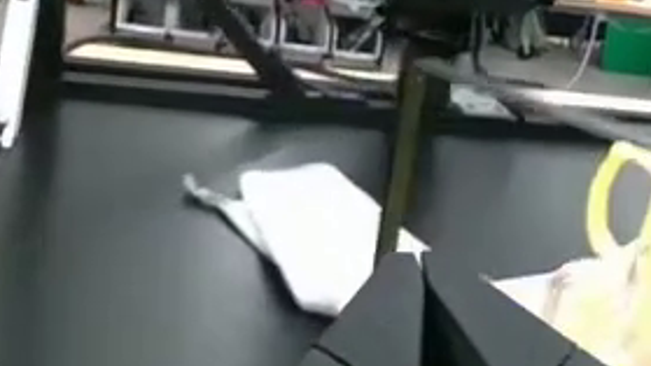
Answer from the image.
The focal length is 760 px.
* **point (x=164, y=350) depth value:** 14 inches
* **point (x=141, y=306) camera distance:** 16 inches
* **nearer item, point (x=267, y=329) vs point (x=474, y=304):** point (x=474, y=304)
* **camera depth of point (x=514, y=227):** 21 inches
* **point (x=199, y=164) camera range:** 22 inches
